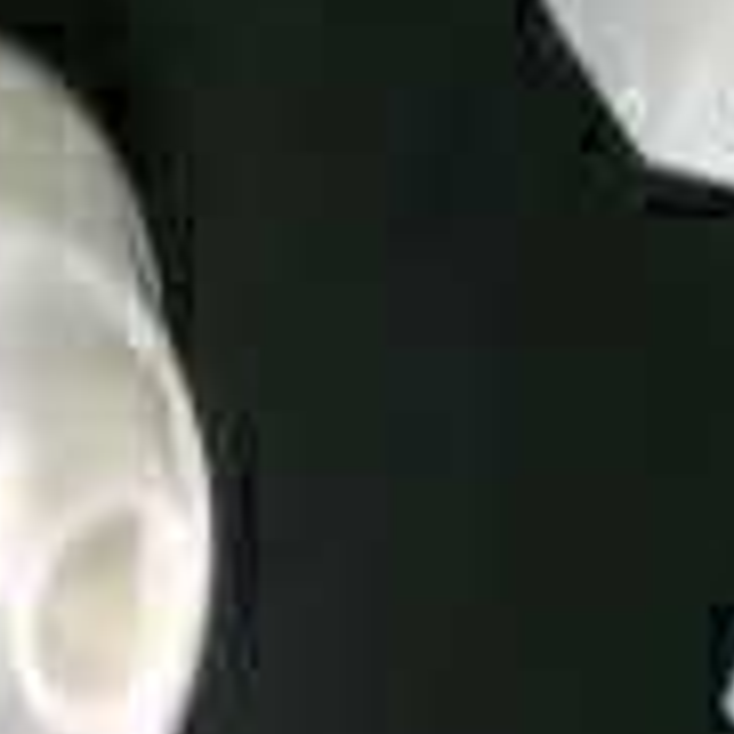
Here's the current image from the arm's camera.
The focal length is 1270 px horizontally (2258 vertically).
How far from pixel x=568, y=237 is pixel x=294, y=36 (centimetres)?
Straight line: 7.6 centimetres.
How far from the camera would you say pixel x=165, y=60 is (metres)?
Somewhere near 0.219 metres.
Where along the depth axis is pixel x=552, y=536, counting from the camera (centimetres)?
Its depth is about 31.1 centimetres.
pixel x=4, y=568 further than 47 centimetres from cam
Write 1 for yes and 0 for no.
0
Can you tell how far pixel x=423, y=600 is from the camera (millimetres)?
Depth: 299 millimetres.
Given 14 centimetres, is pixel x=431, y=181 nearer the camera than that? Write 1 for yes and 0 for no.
0
